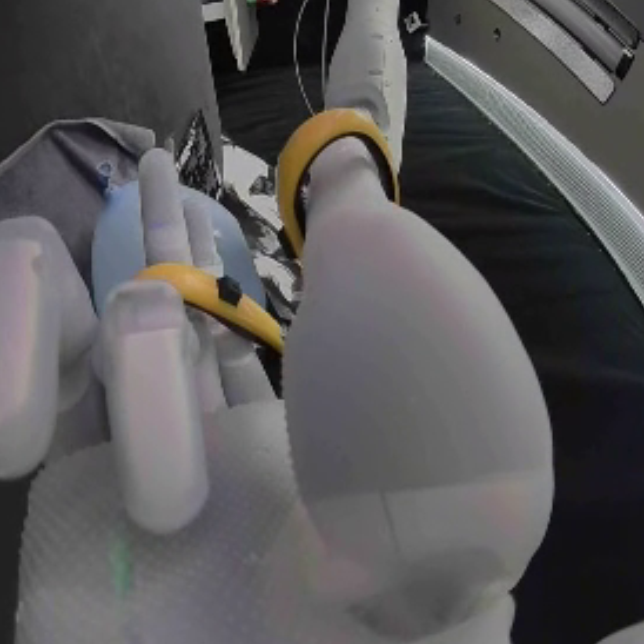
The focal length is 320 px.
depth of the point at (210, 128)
Roughly 67.5 centimeters.
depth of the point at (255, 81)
Roughly 228.4 centimeters.
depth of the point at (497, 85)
Roughly 168.9 centimeters.
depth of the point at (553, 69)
Roughly 122.7 centimeters.
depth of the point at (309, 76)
Roughly 226.4 centimeters.
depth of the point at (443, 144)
Roughly 166.1 centimeters.
